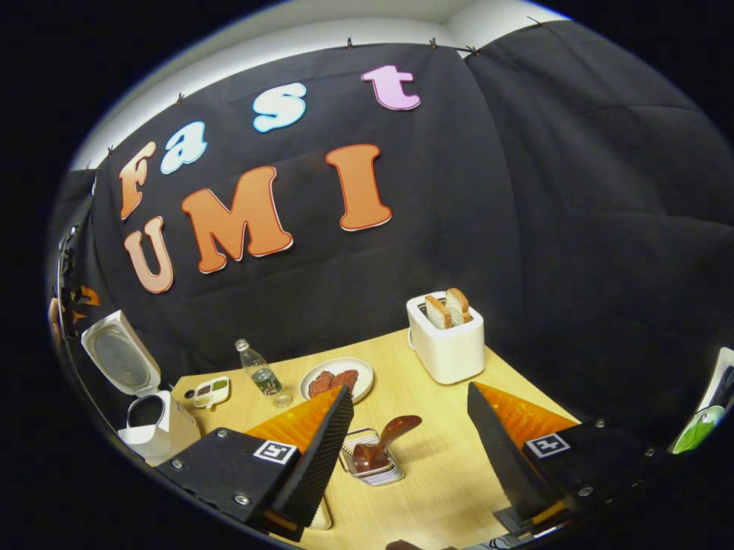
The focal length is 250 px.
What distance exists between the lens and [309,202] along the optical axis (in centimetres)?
74.8

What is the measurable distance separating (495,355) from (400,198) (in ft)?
2.044

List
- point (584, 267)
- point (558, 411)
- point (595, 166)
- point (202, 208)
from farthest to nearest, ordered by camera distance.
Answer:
point (202, 208)
point (584, 267)
point (595, 166)
point (558, 411)

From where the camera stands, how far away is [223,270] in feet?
2.485

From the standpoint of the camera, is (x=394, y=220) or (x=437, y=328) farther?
(x=394, y=220)

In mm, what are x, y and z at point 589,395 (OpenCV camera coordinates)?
(792, 512, 516)

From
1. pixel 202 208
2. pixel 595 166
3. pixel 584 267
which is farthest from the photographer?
pixel 202 208

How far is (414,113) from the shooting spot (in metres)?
0.706

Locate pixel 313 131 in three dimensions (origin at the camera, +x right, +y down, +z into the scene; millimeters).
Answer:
(-200, -541, 681)

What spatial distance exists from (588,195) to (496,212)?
0.381 meters

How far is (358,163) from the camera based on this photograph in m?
0.744

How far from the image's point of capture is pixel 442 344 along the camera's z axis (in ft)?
1.445

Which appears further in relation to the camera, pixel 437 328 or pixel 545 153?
pixel 545 153

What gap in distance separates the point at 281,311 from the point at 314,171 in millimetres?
543

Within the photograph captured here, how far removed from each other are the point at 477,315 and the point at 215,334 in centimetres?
92.7

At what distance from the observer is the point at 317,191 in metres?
0.744

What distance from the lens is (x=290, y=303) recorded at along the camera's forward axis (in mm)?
828

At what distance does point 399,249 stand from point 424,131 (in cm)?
50.3

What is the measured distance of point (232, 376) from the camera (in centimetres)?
72.7

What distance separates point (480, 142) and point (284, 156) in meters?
0.715

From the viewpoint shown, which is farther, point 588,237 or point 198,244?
point 198,244

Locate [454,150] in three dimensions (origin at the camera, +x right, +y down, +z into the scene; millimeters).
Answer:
(300, -519, 754)

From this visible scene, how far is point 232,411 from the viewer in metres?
0.533
